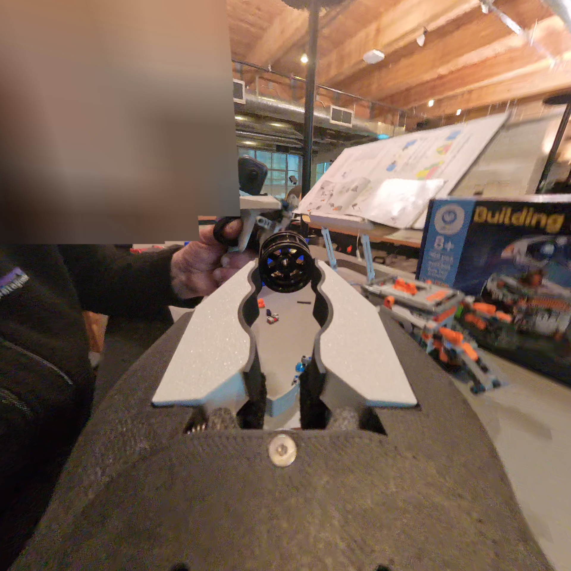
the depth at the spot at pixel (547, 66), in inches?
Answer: about 151.7 in
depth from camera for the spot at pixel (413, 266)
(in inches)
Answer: about 134.2 in
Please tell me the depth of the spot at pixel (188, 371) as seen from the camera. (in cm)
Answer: about 6.9 cm
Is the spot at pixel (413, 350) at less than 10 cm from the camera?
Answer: yes
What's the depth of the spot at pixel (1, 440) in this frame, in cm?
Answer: about 17.2 cm
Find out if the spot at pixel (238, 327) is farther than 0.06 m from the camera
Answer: yes
